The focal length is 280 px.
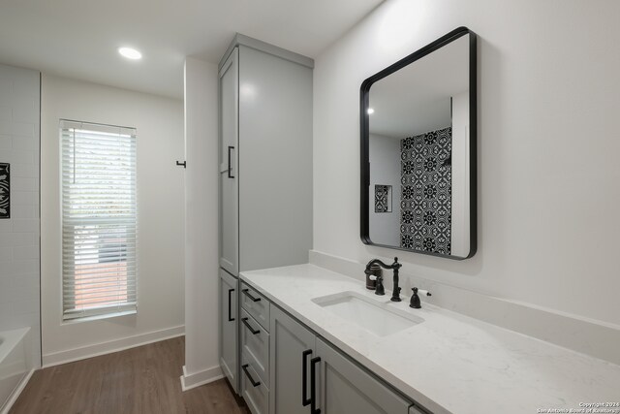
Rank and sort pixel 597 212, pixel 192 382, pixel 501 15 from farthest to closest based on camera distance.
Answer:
pixel 192 382 → pixel 501 15 → pixel 597 212

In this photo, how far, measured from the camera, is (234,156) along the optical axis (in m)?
1.89

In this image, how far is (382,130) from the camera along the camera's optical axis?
157 cm

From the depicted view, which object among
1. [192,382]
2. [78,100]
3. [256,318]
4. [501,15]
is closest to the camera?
[501,15]

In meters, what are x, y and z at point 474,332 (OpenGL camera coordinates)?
(0.60, -0.46, -1.03)

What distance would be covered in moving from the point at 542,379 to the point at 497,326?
317mm

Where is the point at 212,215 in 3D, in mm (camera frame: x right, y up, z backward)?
(-777, -70, -2242)

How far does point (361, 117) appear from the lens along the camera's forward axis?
1.66 meters

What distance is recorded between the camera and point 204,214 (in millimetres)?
2211

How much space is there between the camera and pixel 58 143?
7.99 ft

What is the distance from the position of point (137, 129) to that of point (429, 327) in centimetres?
297

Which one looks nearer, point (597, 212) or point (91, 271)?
point (597, 212)

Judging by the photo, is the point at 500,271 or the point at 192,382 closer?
the point at 500,271

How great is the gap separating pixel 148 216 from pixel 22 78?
1440 millimetres

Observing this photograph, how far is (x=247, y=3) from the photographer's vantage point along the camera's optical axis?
157 cm

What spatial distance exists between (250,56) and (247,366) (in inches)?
79.4

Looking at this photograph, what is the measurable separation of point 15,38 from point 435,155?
2.72 m

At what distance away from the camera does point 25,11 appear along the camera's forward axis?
5.22 feet

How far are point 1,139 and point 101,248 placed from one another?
43.9 inches

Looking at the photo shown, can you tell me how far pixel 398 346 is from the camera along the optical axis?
91 centimetres

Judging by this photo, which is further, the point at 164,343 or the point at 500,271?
the point at 164,343

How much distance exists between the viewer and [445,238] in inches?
49.2

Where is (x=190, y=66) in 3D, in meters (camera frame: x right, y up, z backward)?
(-0.92, 1.08, -2.16)
